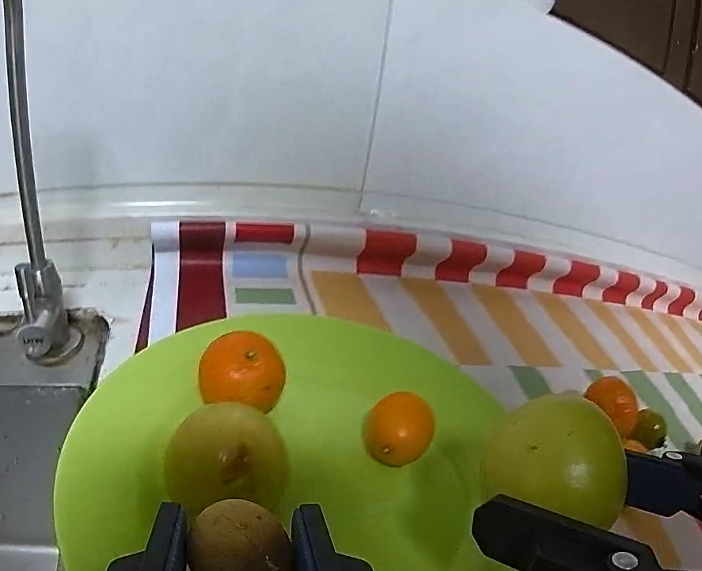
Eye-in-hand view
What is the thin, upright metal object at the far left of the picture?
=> A metal faucet
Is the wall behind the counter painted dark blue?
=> No, the wall behind the counter is white.
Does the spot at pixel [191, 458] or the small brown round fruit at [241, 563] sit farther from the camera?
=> the spot at pixel [191, 458]
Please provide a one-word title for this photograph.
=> Fruit
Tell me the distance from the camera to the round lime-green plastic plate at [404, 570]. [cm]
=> 17.1 centimeters
